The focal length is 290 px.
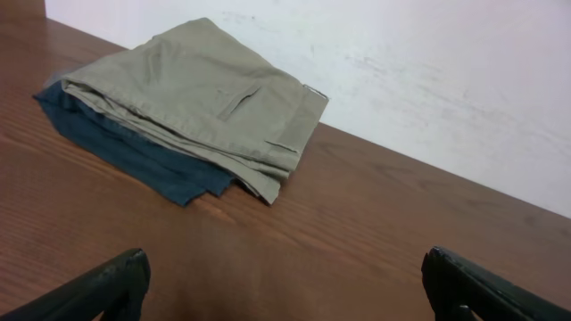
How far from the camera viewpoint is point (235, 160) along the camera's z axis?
1.075 ft

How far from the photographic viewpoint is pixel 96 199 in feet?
0.89

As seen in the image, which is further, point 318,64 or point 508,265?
point 318,64

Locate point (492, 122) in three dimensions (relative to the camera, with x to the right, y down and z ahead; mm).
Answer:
(395, -75, 555)

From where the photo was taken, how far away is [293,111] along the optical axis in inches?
16.93

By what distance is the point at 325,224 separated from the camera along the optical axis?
1.172ft

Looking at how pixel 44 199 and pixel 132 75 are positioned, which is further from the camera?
pixel 132 75

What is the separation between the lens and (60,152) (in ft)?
0.99

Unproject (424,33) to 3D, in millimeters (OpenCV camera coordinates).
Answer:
(233, -218, 490)

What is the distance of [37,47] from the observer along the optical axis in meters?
0.46

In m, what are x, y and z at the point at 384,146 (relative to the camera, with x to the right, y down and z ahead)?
(0.202, -0.030, 0.607)

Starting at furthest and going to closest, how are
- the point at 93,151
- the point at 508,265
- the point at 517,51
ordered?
the point at 517,51 → the point at 508,265 → the point at 93,151

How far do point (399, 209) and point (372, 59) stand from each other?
0.27 meters

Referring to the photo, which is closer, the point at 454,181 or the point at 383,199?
the point at 383,199

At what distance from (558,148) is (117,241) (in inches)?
29.79

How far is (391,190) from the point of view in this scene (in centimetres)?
47.5

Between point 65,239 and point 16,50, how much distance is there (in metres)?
0.38

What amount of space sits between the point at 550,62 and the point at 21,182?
75.2 centimetres

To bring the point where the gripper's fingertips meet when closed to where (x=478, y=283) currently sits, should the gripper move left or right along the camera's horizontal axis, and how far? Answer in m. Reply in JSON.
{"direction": "right", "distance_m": 0.048}

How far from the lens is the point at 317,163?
46.3 centimetres

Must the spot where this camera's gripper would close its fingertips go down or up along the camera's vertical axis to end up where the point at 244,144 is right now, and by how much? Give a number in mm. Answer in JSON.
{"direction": "up", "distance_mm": 52}

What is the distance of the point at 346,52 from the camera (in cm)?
51.9

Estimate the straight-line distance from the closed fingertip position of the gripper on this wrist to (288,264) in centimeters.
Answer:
20.7

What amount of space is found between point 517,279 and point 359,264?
0.26m

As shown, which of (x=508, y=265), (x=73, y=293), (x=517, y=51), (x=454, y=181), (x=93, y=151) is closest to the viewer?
(x=73, y=293)

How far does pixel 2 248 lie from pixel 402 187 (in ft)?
1.63

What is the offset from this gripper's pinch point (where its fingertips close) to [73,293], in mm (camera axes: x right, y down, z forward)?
(-47, -4, -31)
